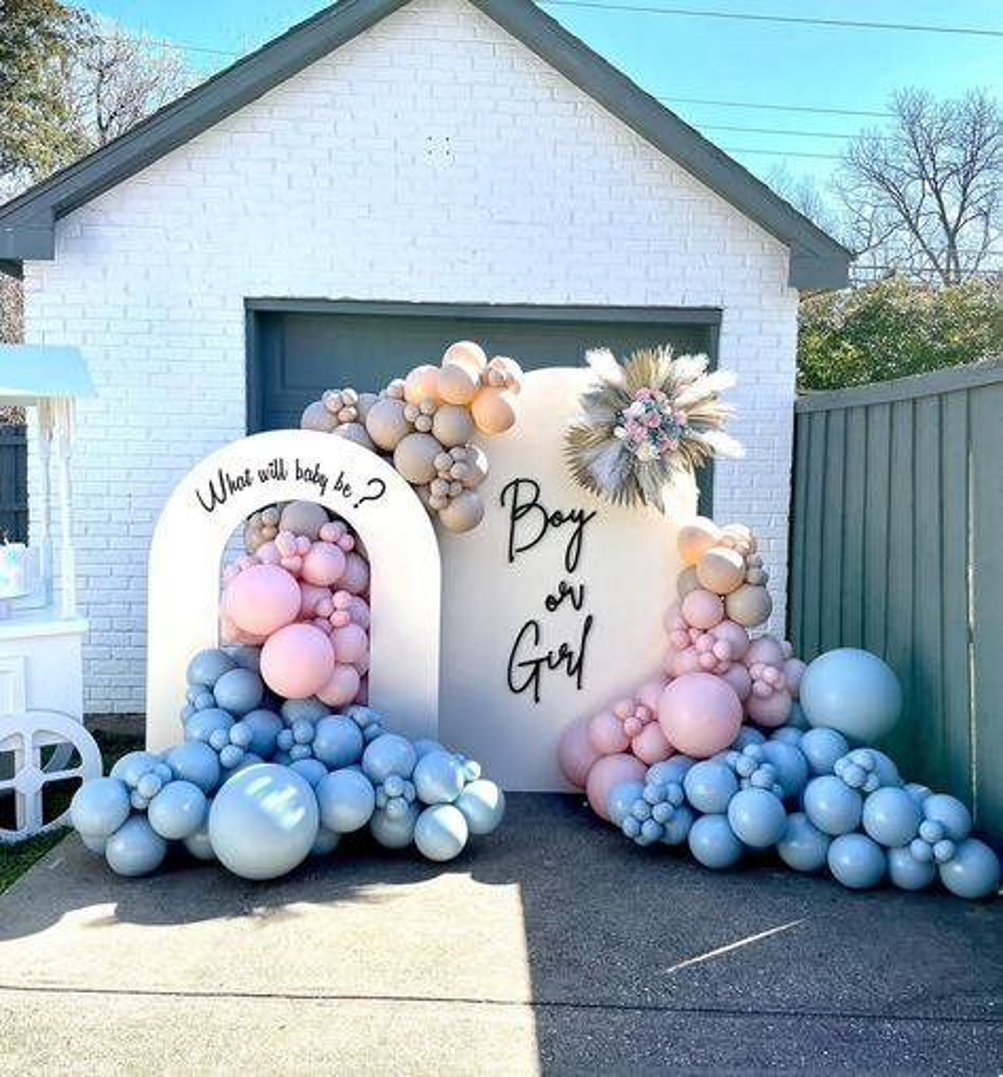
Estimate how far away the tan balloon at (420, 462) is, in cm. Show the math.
Edges: (417, 433), (417, 486)
Real span: about 22.8 cm
Span in the image = 486 - 433 = 53 px
Focal length: about 1100 px
Depth = focal length * real span / span in the image = 1100 * 22.8 / 53 = 473.2 cm
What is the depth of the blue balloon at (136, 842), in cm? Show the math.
Edges: (114, 872), (155, 831)
Real span: about 20.5 cm
Span in the image = sqrt((155 - 114)^2 + (872 - 831)^2) = 58 px
Depth = focal length * real span / span in the image = 1100 * 20.5 / 58 = 388.8 cm
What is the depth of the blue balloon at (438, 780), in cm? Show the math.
Edges: (438, 749), (438, 805)
Real span: about 21.1 cm
Span in the image = 805 - 749 = 56 px
Depth = focal length * real span / span in the image = 1100 * 21.1 / 56 = 414.5 cm
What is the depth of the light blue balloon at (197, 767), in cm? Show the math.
Edges: (167, 763), (220, 763)
Real span: about 19.5 cm
Span in the image = 220 - 167 = 53 px
Depth = focal length * real span / span in the image = 1100 * 19.5 / 53 = 404.7 cm
